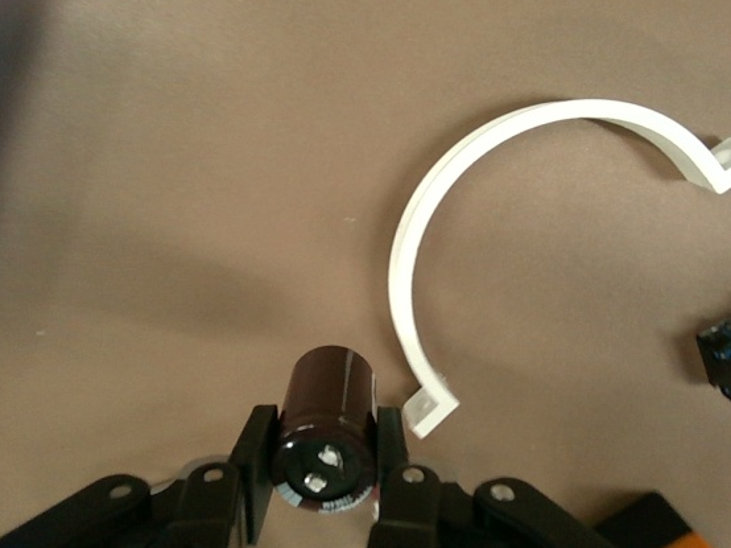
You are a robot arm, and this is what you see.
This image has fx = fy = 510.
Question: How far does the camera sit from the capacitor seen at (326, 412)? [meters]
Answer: Depth: 0.139 meters.

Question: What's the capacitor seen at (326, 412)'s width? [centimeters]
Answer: I'd estimate 2.6 centimeters.

